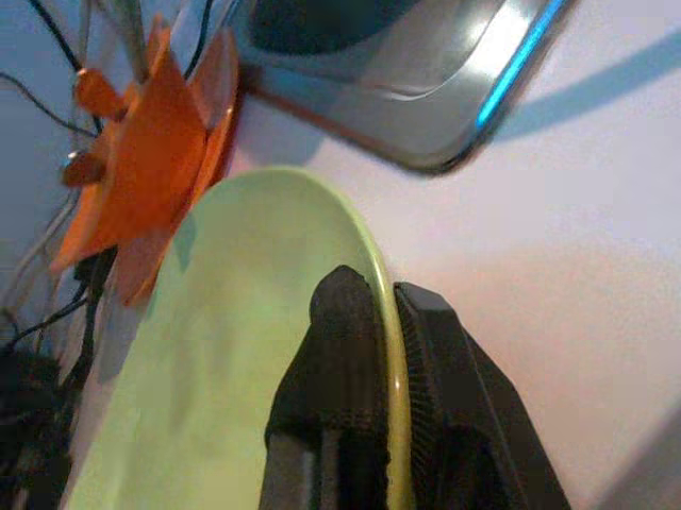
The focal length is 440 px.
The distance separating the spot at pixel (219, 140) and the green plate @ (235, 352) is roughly 16 centimeters.
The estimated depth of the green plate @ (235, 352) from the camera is 17 centimeters.
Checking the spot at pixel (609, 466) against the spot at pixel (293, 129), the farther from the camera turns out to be the spot at pixel (293, 129).
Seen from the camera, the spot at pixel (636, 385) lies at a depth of 8 centimeters.
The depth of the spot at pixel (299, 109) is 22 centimeters.
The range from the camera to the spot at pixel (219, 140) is 27 centimeters.
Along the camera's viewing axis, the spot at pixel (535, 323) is 10 centimeters out.
